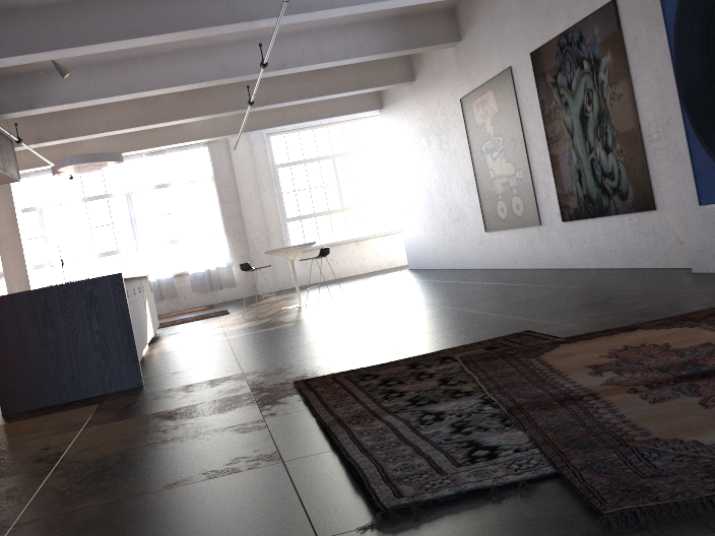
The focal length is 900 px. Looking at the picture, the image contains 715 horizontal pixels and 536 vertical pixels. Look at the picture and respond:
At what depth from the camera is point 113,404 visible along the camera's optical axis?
667 centimetres

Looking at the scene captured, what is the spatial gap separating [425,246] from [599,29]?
8921 mm

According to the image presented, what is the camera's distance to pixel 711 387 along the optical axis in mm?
3534

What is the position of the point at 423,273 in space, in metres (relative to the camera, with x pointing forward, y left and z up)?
(16.61, -1.21, -0.10)

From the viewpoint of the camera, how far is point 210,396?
612cm

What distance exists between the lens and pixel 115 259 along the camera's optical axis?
68.4ft

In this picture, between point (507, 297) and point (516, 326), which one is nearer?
point (516, 326)

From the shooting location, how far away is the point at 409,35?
13.3m

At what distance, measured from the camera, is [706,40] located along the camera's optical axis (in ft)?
23.3

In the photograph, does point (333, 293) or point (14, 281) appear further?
point (14, 281)

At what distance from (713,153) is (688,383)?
4.21 metres

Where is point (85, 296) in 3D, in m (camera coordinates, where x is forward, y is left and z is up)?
(7.38, 2.24, -0.24)

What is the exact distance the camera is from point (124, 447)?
191 inches

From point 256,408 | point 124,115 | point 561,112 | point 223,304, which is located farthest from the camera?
point 223,304

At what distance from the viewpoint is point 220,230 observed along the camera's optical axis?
21083 mm

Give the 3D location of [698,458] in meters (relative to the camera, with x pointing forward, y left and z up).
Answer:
(2.70, -1.01, -0.57)

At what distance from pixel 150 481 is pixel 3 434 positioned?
2764 millimetres

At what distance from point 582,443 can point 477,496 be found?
0.49m

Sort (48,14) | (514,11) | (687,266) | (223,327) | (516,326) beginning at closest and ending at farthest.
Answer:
(516,326)
(687,266)
(48,14)
(514,11)
(223,327)

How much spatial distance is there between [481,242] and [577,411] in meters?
10.9

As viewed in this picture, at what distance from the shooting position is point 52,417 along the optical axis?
6.59m

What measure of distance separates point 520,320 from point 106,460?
3.56m

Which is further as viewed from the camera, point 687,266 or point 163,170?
point 163,170
